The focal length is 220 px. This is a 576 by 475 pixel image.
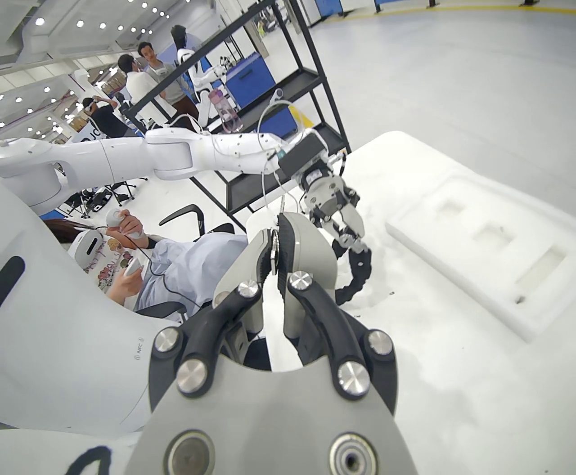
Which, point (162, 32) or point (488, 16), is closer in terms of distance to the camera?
point (488, 16)

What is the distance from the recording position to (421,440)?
27.4 centimetres

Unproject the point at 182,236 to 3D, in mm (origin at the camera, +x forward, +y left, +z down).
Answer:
(2180, 1042, 139)

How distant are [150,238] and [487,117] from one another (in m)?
2.075

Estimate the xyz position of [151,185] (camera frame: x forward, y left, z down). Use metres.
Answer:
(3.790, 2.361, -0.677)

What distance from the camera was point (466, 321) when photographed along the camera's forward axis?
0.334m

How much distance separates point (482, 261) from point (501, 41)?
2482 mm

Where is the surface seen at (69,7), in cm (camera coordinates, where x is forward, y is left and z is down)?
(346.9, 410.2, -409.7)

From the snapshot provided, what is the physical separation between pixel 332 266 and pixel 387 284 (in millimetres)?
394

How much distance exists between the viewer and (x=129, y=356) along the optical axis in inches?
13.16

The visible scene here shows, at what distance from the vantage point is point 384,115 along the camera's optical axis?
5.667 ft

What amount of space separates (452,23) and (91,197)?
19.151 feet

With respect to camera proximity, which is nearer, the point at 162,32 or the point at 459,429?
the point at 459,429

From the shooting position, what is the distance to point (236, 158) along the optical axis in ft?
1.573

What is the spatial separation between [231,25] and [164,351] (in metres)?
1.105

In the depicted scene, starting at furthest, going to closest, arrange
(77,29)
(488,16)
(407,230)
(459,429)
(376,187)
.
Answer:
(77,29), (488,16), (376,187), (407,230), (459,429)

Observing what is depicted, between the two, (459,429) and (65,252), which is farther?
(65,252)

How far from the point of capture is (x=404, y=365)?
340 mm

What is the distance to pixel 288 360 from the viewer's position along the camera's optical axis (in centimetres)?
43.4

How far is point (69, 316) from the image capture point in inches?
11.18

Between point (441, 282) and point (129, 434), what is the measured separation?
2.040 ft

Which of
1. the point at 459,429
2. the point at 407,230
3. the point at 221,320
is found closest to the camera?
the point at 221,320

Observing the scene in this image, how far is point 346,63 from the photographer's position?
9.191 feet
